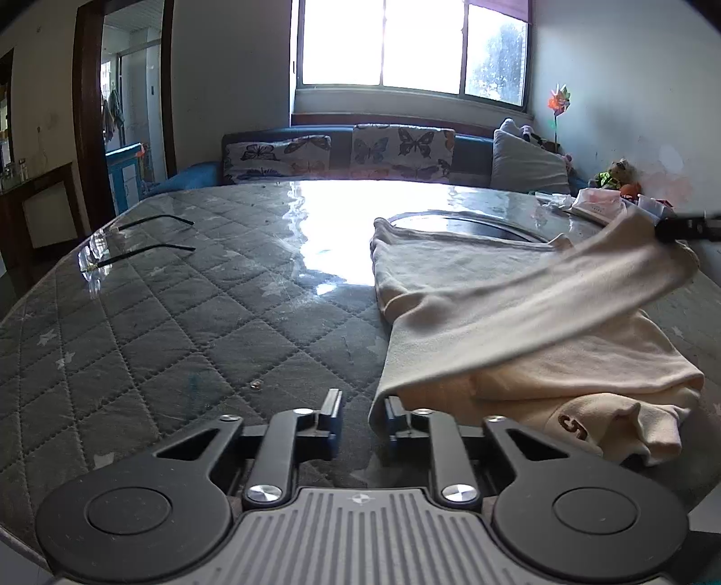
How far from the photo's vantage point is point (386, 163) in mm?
1723

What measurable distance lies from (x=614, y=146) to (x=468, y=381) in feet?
7.704

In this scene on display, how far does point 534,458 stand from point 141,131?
435.1cm

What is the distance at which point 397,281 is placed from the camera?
0.286 metres

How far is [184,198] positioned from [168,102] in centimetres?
171.4

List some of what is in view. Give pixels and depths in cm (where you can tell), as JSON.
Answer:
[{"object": "grey quilted table", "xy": [180, 324], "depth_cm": 23.7}, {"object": "sleeve", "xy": [586, 288]}, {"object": "cream garment", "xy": [518, 324]}]

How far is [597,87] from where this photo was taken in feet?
4.794

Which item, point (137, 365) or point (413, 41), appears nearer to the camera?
point (137, 365)

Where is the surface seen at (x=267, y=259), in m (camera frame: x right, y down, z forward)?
(-0.098, -0.059, 0.330)

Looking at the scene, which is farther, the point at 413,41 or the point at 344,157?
the point at 413,41

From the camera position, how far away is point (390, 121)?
2006 millimetres

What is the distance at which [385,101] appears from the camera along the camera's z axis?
2186mm

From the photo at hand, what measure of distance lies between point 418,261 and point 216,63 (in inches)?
81.12

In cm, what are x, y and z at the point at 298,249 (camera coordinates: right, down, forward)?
(-7.1, -7.4, 35.3)

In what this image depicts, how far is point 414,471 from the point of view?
15.0cm

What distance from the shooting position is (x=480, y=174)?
1877 mm

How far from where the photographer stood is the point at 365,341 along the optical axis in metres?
0.231

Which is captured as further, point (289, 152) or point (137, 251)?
point (289, 152)
